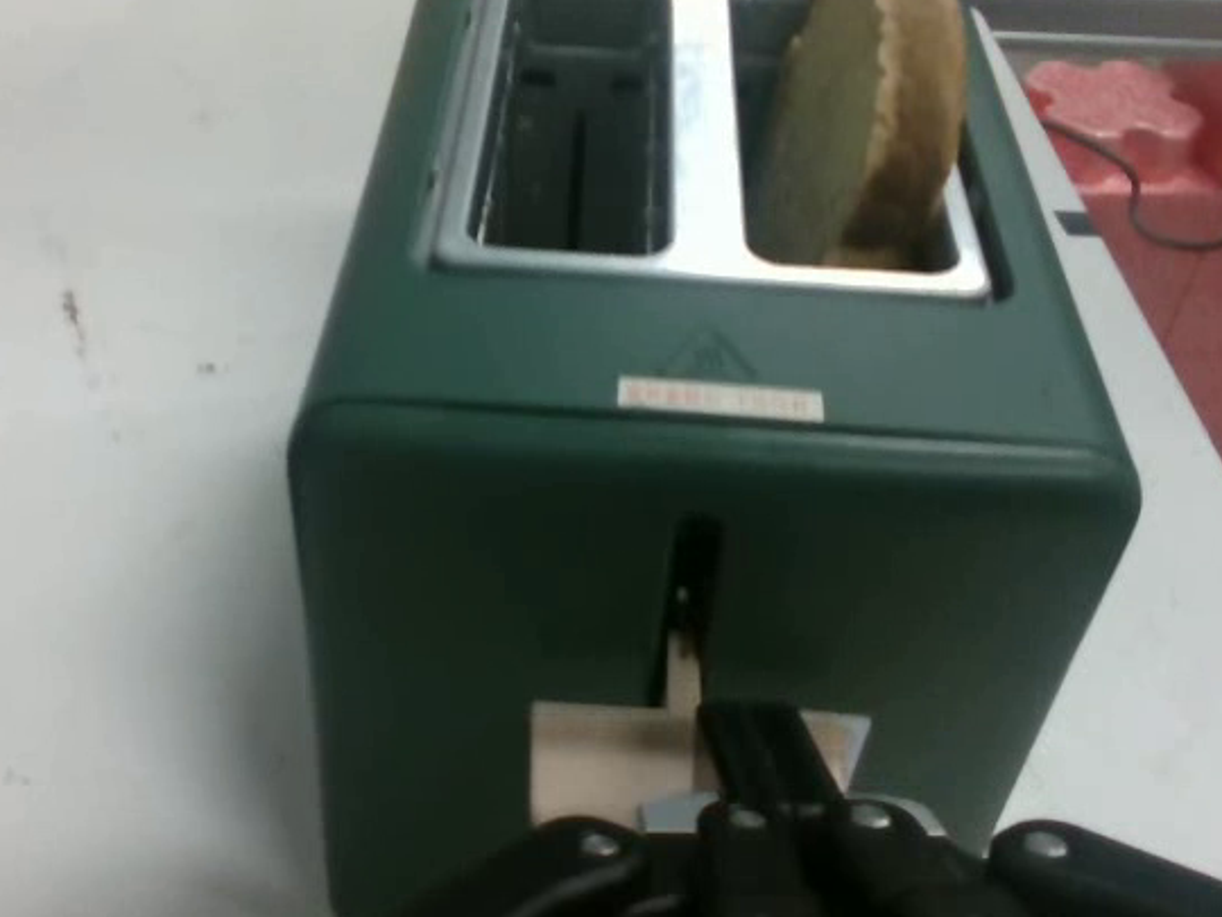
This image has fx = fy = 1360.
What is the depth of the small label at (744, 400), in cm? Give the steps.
True span ≈ 2.9 cm
Edge pixels: (619, 392), (822, 406)
Span in the image = √((822 - 619)² + (406 - 392)²) = 203 px
Distance = focal length · true span / span in the image = 1360 · 2.9 / 203 = 19.4 cm
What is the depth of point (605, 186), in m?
0.291
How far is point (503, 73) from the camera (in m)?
0.258
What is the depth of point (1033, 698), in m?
0.219
